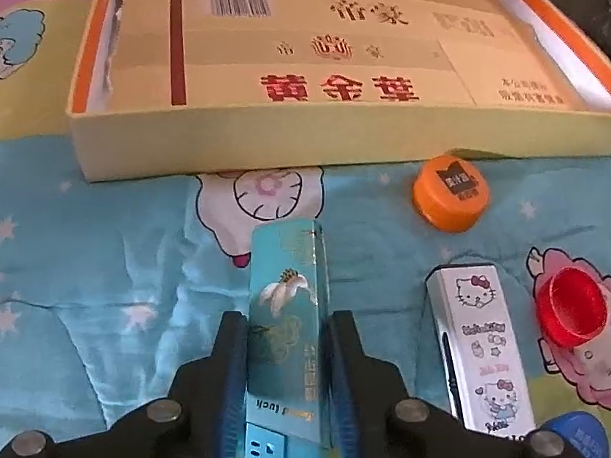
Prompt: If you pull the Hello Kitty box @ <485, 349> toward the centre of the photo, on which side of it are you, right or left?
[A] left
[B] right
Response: [A] left

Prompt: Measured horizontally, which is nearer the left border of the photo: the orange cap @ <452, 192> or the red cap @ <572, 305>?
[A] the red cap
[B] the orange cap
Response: [B] the orange cap

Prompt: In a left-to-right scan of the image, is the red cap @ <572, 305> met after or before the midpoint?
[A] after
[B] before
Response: [A] after

